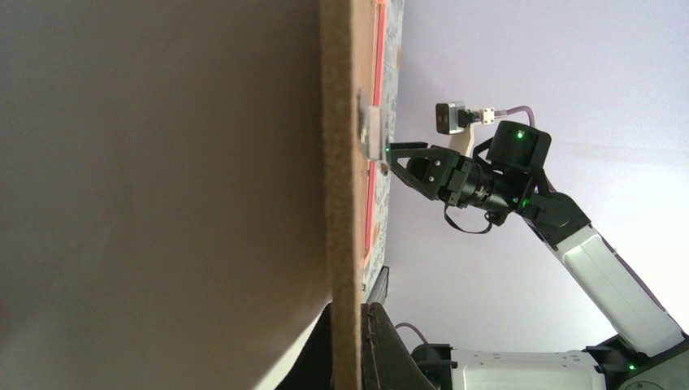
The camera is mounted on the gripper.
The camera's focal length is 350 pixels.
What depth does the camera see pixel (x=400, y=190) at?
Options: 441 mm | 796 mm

796 mm

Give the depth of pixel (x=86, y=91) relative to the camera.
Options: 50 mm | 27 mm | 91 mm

91 mm

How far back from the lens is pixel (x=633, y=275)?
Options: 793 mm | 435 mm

435 mm

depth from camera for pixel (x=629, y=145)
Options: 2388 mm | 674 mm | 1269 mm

674 mm

